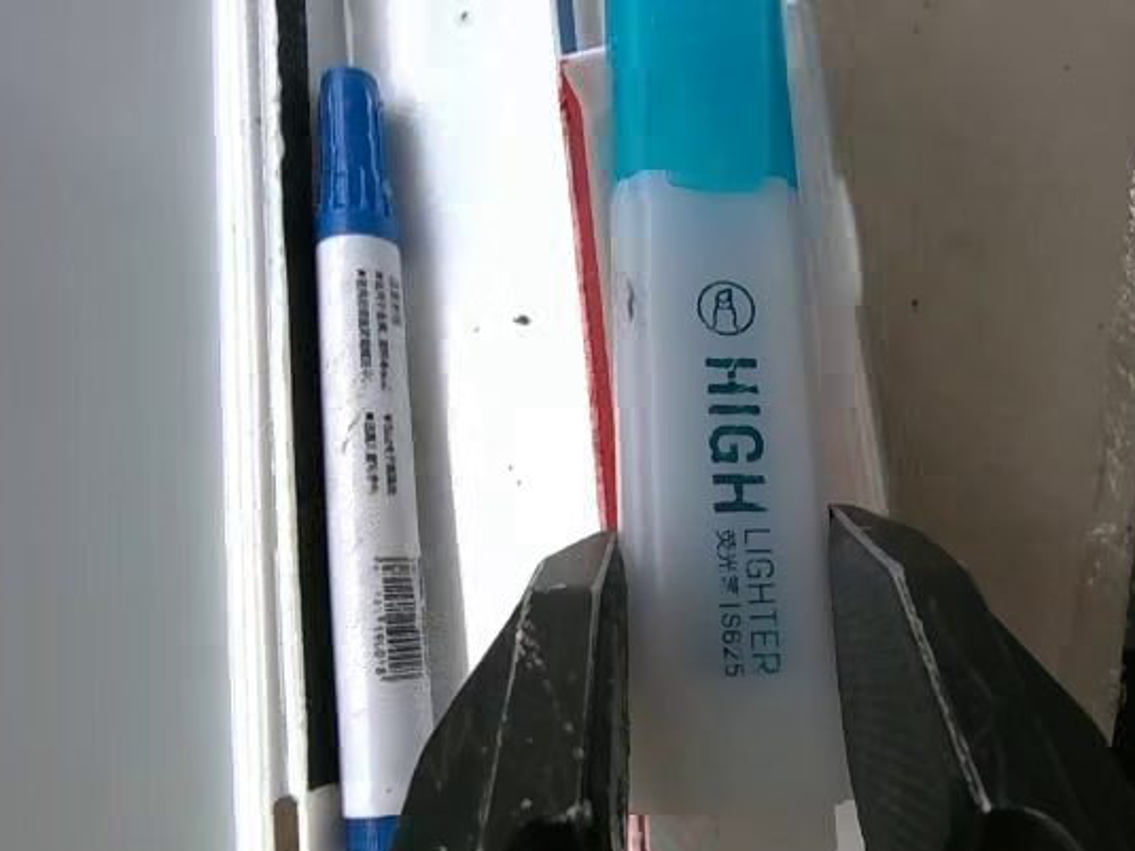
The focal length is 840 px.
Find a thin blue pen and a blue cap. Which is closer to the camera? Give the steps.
Thin blue pen: pixel (368, 489), depth ≈ 13.7 cm
Blue cap: pixel (703, 96), depth ≈ 11.2 cm
Depths: 11.2 < 13.7
Closer to the camera: blue cap
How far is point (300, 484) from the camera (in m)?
0.135
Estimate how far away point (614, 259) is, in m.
0.112
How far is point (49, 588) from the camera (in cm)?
11.6
